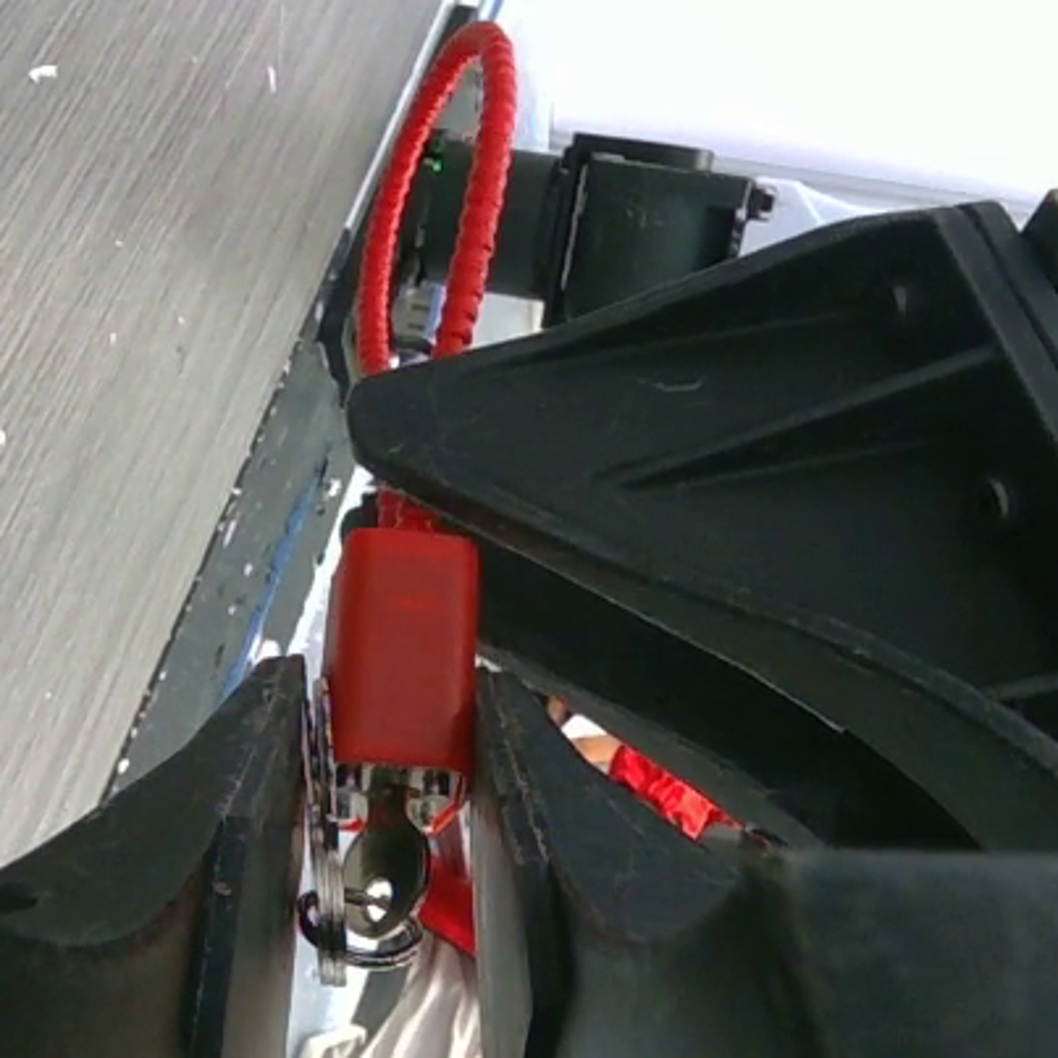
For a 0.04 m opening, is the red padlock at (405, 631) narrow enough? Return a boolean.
True
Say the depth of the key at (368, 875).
0.129 m.
